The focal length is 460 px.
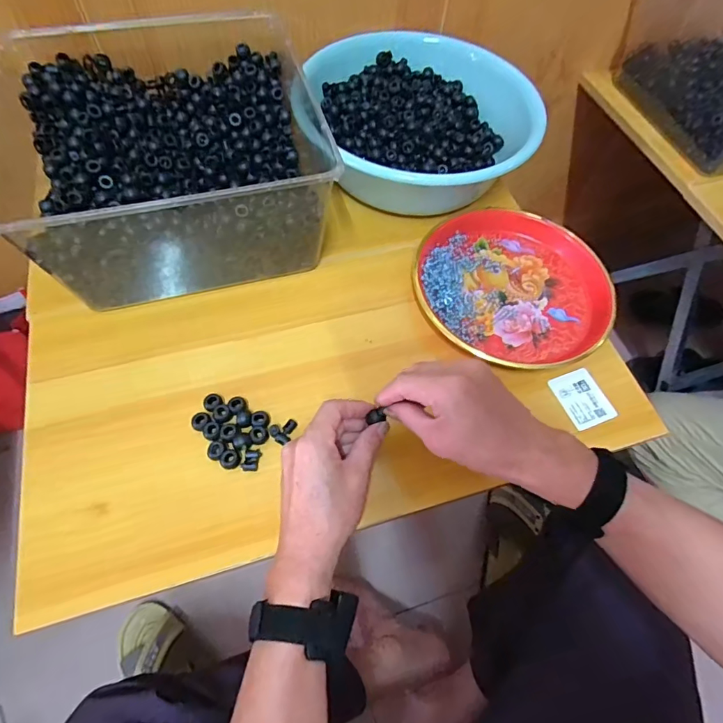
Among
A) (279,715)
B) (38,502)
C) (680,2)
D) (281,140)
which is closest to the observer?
(279,715)

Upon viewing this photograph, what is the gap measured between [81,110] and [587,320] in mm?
600

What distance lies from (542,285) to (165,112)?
49.0 cm

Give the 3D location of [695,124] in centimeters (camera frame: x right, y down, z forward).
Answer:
(46.9, -33.3, 64.0)

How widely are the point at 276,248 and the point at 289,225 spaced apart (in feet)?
0.100

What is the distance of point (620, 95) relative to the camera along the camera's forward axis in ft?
2.340

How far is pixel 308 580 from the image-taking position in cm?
32.4

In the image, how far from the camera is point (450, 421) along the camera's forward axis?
1.091 feet

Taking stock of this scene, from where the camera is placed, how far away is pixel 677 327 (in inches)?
35.70

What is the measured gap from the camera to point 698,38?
711 millimetres

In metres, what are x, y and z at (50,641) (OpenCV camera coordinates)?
(-0.510, 0.460, 0.747)

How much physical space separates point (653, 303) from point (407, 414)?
91.7cm

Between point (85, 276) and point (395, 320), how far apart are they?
31.5cm

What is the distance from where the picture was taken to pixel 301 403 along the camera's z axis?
1.479 ft

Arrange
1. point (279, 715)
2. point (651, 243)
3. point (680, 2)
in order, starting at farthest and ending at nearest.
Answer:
point (651, 243), point (680, 2), point (279, 715)

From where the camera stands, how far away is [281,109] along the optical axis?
540mm

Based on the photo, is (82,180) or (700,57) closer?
(82,180)

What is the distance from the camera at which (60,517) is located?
37.9 cm

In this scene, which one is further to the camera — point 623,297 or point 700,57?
point 623,297

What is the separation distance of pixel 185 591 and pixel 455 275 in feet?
2.299

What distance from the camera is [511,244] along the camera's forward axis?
1.838ft

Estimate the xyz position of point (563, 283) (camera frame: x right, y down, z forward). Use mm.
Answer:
(238, -92, 536)

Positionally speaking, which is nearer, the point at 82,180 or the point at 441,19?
the point at 82,180
